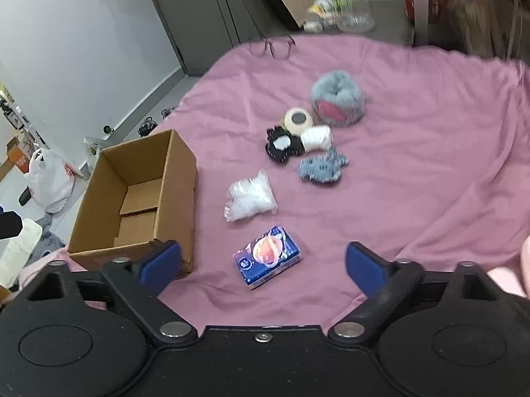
Where in 3D space is the blue tissue pack, relative to the camera? Use the camera axes x right, y down, z forward and give the answer in millimetres.
(11, 91, 334)
